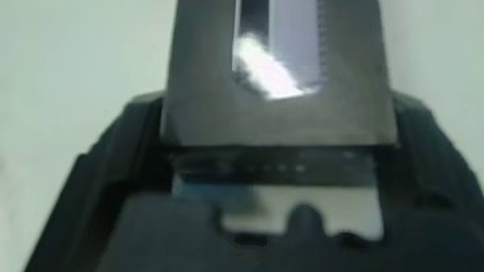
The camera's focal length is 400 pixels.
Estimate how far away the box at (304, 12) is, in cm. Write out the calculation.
Physical size ≈ 5.0 cm
Opposite edges: (177, 12), (380, 12)
Size in pixels = 380 - 177 = 203 px
Depth = focal length · physical size / size in pixels = 400 · 5.0 / 203 = 9.9 cm
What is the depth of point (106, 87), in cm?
11.8
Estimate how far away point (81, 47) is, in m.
0.123
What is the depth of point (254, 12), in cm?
9.8
